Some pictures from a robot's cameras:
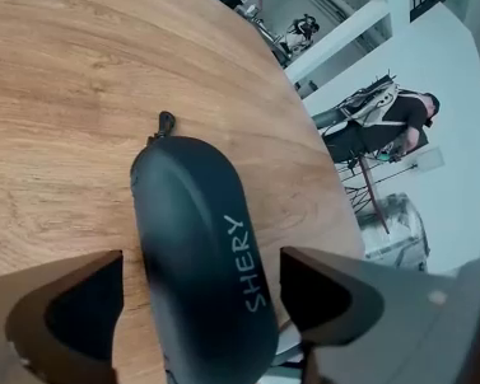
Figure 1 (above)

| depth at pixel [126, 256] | 0.11 m. |
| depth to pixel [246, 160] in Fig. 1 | 0.23 m. |
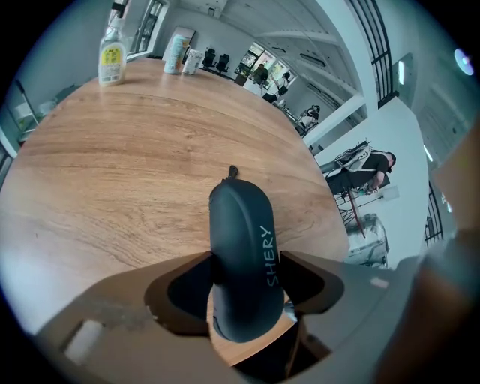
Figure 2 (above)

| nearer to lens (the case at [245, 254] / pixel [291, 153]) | The case at [245, 254]. |
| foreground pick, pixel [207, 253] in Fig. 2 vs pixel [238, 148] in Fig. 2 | Pixel [207, 253] in Fig. 2. |
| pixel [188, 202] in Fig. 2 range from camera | 0.13 m. |
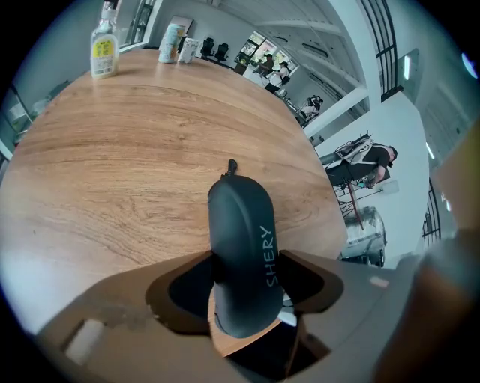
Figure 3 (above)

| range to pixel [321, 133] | 3.62 m. |
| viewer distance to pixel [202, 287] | 0.08 m. |
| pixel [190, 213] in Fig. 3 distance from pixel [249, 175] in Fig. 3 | 0.11 m. |
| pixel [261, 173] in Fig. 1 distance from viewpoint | 0.25 m. |
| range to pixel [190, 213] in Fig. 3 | 0.12 m. |
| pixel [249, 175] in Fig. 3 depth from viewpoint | 0.19 m. |
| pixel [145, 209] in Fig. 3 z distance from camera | 0.09 m. |
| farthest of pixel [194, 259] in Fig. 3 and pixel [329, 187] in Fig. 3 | Pixel [329, 187] in Fig. 3. |
